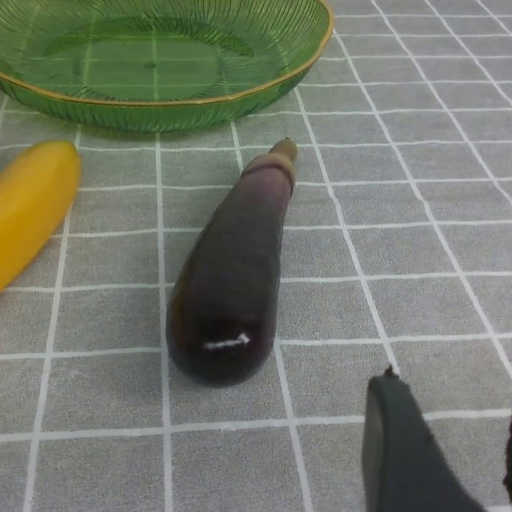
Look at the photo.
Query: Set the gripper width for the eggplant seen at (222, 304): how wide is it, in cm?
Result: Around 3.8cm
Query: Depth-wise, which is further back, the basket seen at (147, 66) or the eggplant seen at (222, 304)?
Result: The basket
